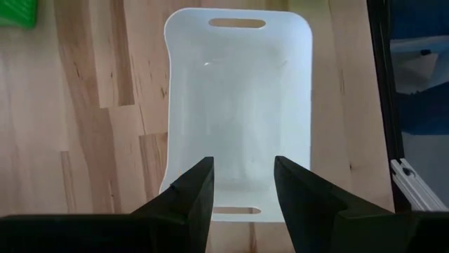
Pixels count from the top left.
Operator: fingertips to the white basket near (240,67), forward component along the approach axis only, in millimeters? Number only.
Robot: 211
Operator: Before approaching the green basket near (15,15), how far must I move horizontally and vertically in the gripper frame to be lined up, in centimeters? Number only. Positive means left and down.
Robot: [25, -9]
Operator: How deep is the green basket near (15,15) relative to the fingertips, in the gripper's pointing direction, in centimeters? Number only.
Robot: 19
